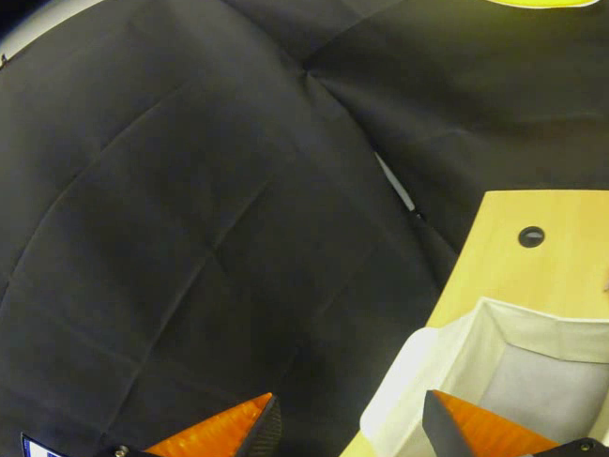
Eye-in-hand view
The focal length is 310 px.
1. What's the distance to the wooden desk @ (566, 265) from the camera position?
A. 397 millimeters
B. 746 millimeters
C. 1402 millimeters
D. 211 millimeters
A
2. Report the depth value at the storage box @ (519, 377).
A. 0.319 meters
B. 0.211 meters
A
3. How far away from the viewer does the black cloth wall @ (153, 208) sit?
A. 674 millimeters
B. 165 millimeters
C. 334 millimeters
A
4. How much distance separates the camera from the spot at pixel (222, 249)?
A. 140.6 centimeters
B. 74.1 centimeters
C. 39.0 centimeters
B
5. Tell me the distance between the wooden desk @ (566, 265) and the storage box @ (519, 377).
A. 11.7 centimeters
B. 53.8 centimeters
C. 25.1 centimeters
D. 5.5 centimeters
C
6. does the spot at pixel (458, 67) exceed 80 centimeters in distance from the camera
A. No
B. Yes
A
